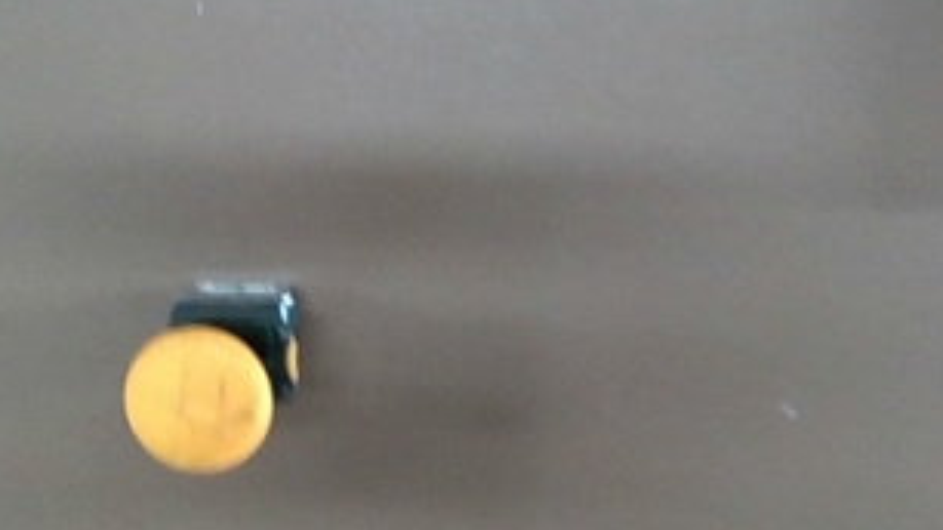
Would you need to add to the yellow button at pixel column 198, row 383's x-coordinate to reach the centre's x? Yes
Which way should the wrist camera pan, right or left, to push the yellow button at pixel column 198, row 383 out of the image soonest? Right
